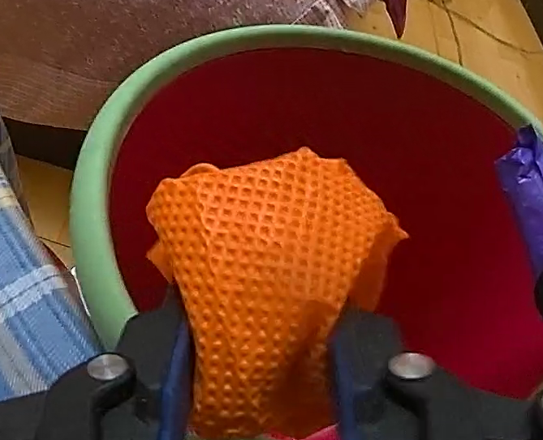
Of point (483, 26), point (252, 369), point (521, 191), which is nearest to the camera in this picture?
point (252, 369)

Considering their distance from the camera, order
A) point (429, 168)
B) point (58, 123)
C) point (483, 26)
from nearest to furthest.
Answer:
point (429, 168), point (58, 123), point (483, 26)

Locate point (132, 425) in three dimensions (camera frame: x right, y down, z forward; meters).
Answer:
(-0.021, 0.032, 0.070)

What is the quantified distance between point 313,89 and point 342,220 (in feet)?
0.676

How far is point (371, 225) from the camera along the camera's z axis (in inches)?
4.29

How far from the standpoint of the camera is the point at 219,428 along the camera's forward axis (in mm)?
95

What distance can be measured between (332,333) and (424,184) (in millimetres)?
251

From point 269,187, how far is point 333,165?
18mm

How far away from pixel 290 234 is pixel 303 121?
223 mm

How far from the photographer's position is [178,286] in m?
0.100

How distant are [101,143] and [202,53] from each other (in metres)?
0.082

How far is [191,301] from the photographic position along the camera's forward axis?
3.77 inches

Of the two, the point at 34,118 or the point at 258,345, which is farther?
the point at 34,118

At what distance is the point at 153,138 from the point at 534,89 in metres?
1.505

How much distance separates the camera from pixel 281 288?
0.096 metres

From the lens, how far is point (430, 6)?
1.534 metres

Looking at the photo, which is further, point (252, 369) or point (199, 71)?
point (199, 71)

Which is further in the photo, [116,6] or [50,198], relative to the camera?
[50,198]

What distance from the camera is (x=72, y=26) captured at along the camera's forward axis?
55.8 cm

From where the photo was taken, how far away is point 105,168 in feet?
0.605

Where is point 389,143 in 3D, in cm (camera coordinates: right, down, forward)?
(7.8, -5.0, 32.0)

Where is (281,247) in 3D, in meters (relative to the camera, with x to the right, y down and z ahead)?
(0.002, 0.005, 0.098)

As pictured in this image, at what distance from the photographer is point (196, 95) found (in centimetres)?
25.2
